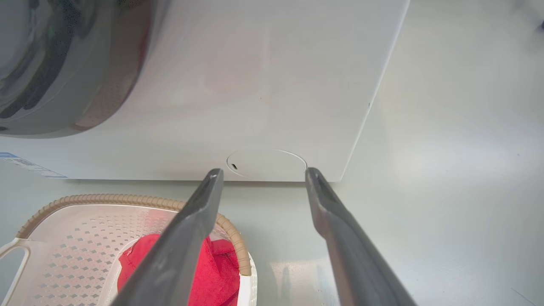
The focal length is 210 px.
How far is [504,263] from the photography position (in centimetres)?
24.4
